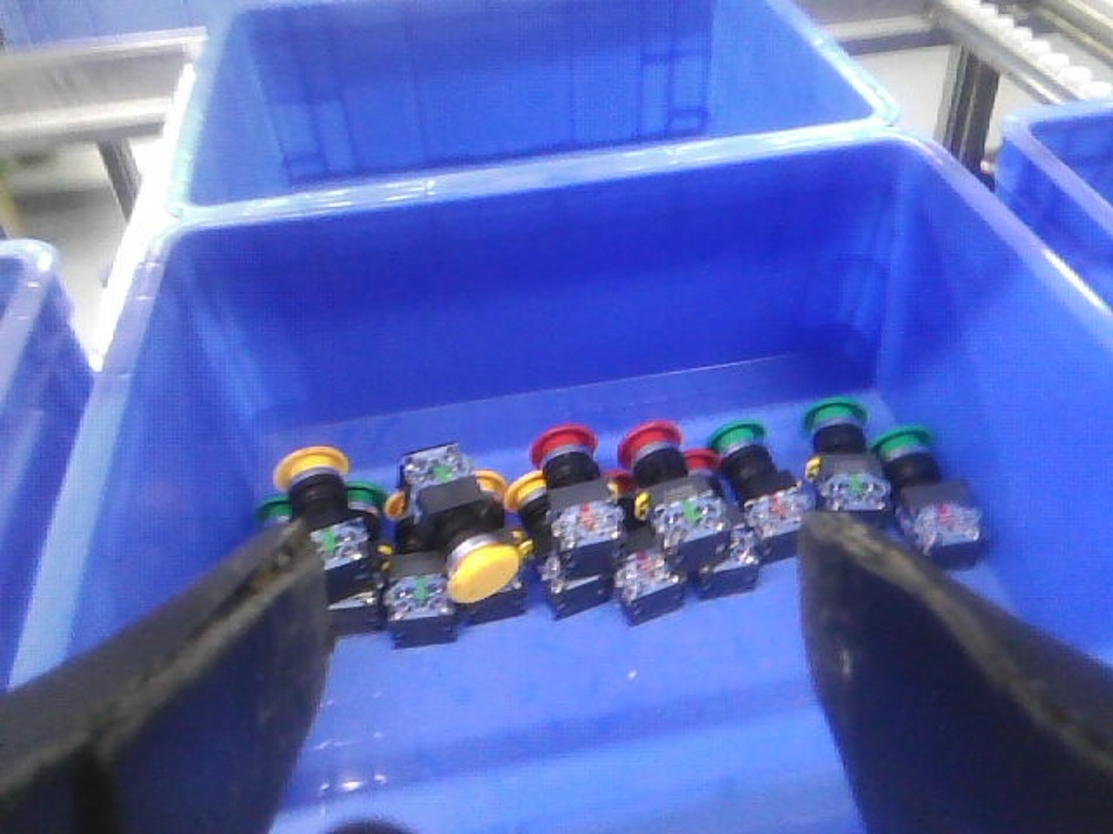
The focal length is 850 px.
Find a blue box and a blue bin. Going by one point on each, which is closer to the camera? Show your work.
Blue box: pixel (44, 369), depth ≈ 40.5 cm
Blue bin: pixel (319, 96), depth ≈ 73.2 cm
Comparison: 40.5 < 73.2
Answer: blue box
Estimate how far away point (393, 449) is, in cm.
53.3
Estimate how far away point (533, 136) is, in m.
0.783
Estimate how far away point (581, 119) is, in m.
0.778
